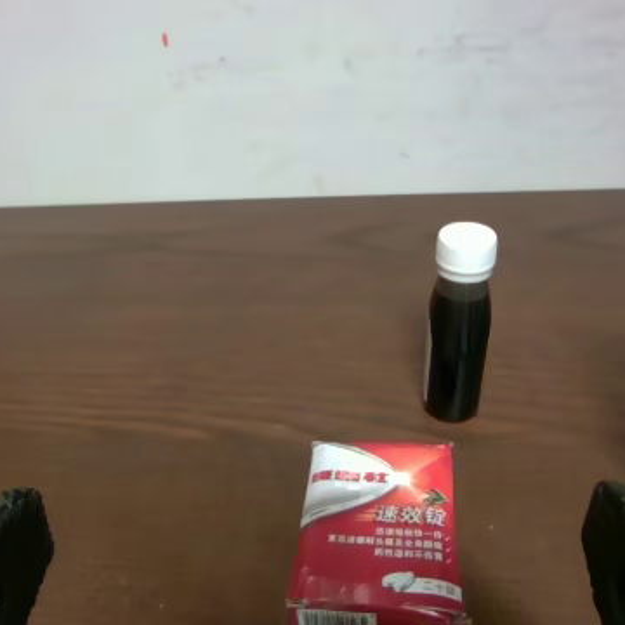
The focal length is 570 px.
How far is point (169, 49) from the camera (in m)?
0.542
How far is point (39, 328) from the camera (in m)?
0.448
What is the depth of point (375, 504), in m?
0.245
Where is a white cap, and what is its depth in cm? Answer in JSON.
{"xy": [467, 249], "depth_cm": 27.8}
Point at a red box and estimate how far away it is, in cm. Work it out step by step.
Position in the image: (377, 532)
Opposite edges: (301, 532), (455, 532)
Size in the image = 455 - 301 = 154 px
Real size: about 6.4 cm
Depth = focal length * real size / size in the image = 570 * 6.4 / 154 = 23.7 cm
